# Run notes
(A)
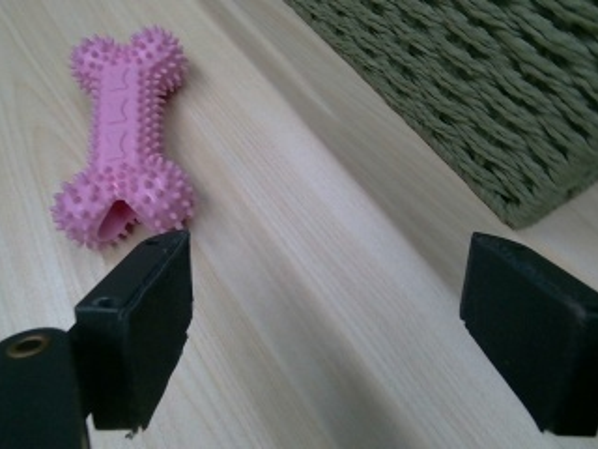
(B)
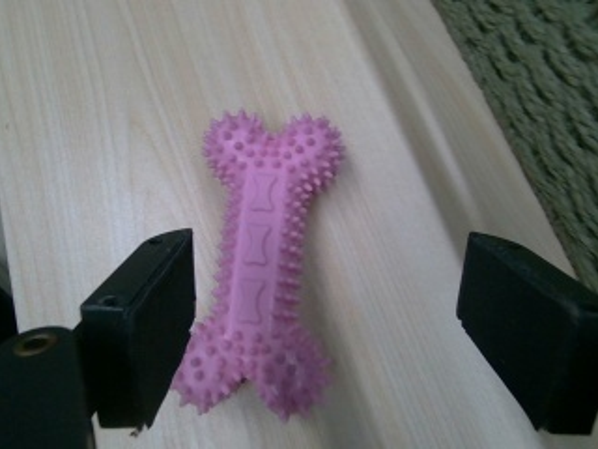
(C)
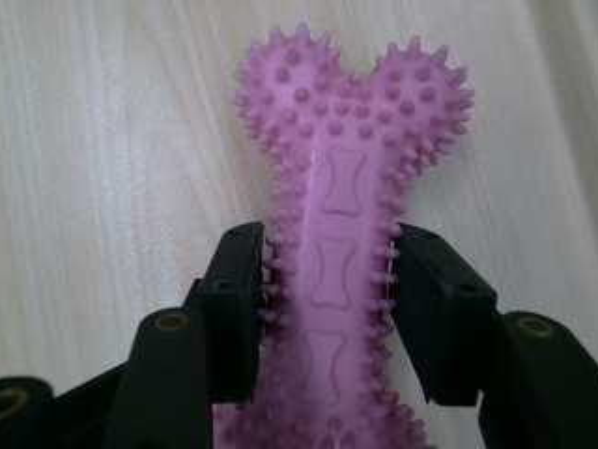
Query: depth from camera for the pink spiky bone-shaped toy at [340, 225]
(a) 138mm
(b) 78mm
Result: b
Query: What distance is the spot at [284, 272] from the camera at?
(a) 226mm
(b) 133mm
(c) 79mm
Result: c
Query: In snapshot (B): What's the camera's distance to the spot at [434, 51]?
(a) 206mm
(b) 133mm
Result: a
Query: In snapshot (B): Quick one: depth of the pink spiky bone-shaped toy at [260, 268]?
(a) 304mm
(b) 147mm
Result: b
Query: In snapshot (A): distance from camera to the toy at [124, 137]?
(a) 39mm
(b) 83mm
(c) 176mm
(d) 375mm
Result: c
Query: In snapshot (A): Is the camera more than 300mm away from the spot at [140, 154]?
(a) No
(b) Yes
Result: a
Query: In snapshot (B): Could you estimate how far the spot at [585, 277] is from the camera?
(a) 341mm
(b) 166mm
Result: b
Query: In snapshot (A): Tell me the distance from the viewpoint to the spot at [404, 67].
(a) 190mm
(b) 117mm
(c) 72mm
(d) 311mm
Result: a
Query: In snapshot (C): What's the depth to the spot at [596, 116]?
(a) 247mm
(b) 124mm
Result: b
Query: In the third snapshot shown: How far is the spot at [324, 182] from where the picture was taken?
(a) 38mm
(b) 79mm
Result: b
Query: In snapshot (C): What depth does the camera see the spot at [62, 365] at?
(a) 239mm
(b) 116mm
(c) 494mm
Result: b
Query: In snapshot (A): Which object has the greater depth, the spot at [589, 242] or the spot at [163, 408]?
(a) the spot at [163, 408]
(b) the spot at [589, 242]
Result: b
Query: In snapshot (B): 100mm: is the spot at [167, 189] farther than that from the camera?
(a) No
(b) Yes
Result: b
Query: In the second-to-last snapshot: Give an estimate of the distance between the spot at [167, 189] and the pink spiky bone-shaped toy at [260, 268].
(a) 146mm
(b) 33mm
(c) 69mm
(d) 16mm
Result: c
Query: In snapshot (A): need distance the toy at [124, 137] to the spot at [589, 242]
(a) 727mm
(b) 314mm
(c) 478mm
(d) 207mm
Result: d
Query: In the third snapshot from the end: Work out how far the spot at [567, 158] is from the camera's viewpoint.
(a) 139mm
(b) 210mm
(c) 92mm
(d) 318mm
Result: a
